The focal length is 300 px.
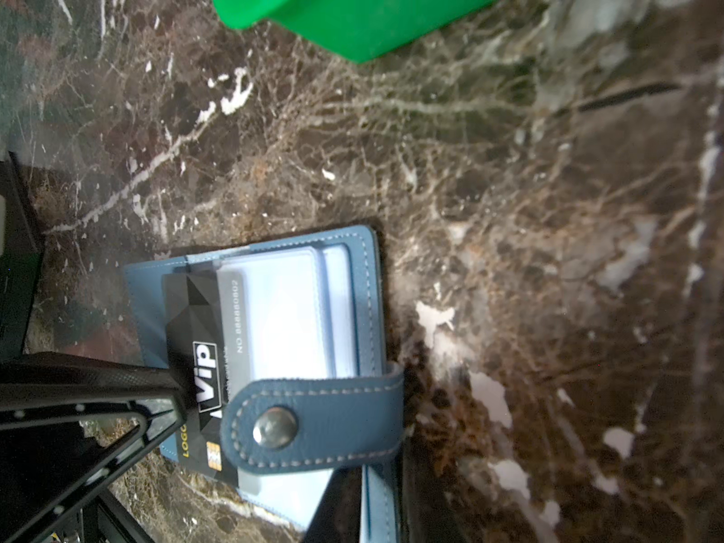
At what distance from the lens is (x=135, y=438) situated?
12.5cm

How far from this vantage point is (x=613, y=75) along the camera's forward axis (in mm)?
62

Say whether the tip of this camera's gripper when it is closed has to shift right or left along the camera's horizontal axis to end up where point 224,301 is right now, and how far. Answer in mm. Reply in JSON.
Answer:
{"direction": "left", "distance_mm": 59}

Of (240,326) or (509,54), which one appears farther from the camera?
(240,326)

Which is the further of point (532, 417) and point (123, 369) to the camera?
point (123, 369)

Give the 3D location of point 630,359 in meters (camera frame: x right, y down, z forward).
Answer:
(0.059, 0.018, 0.062)

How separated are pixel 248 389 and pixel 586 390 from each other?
0.255ft

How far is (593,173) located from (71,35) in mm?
325

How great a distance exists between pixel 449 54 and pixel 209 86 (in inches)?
4.40

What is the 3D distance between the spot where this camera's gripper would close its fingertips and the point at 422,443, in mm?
14

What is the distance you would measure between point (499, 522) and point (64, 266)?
1.156ft

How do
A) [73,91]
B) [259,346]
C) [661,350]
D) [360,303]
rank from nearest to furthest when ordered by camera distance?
[661,350] → [360,303] → [259,346] → [73,91]

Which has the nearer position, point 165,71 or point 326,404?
point 326,404

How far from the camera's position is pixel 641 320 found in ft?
0.200

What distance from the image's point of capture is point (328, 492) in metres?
0.068

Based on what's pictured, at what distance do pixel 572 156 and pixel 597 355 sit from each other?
4.3 centimetres

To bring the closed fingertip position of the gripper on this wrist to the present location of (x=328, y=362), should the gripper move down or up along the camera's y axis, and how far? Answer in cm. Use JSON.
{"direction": "up", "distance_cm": 2.6}

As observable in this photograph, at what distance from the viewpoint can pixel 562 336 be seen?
0.069m

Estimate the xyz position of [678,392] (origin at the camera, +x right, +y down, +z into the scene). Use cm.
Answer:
(6.6, 2.3, 5.8)

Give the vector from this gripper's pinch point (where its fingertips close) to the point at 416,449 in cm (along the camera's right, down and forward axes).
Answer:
(1.0, -0.7, -1.0)

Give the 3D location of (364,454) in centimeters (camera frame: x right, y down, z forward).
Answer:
(0.1, 4.2, 7.4)

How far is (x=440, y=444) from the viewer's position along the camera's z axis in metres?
0.088

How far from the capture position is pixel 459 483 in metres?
0.085

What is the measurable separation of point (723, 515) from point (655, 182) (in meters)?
0.064

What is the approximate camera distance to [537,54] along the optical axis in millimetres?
70

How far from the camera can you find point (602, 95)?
0.209ft

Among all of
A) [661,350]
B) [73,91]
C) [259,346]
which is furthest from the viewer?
[73,91]
